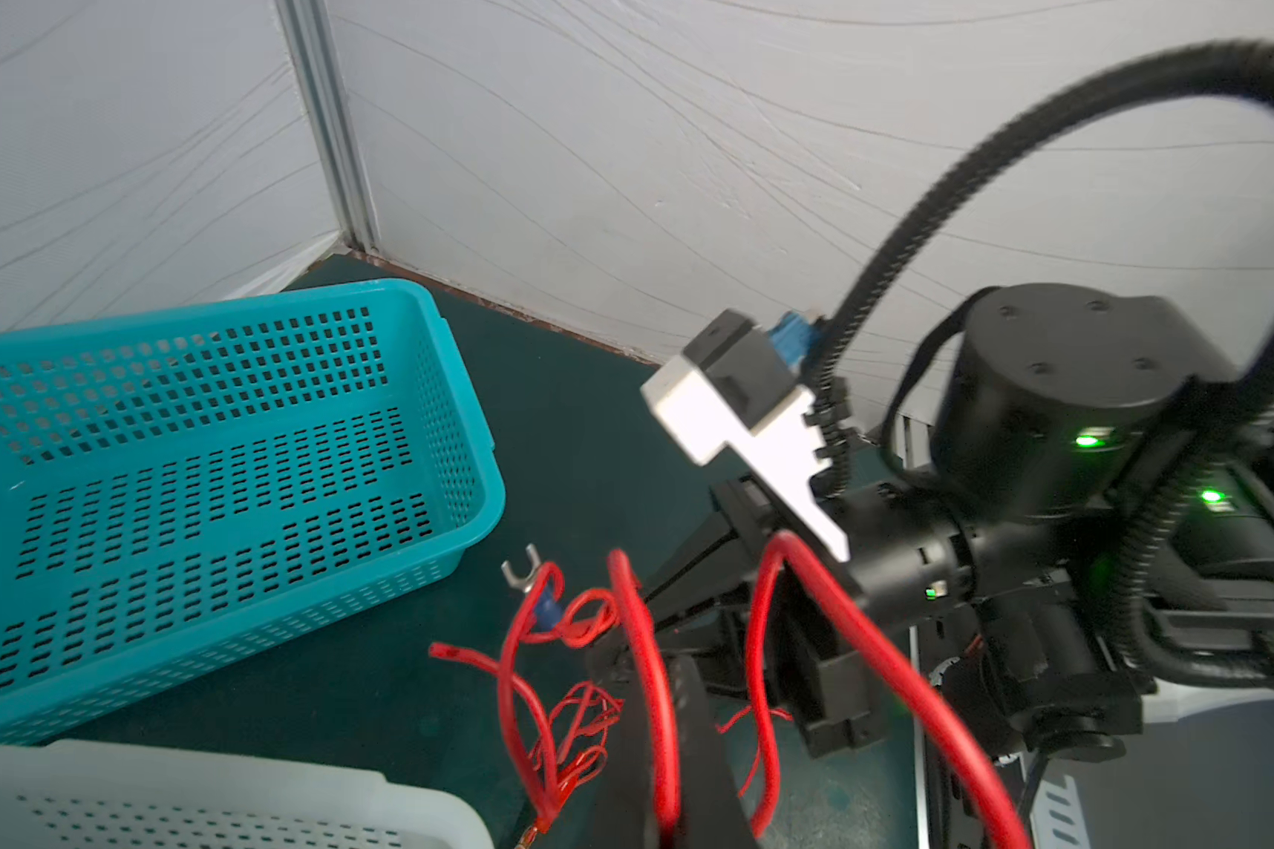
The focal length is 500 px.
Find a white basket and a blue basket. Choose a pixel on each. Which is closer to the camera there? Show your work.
White basket: at (70, 804), depth ≈ 21.7 cm
Blue basket: at (224, 470), depth ≈ 41.5 cm
Compare the depths: 21.7 < 41.5
Closer: white basket
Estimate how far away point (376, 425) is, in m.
0.469
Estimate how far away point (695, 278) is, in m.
0.575
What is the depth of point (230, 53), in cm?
46.3
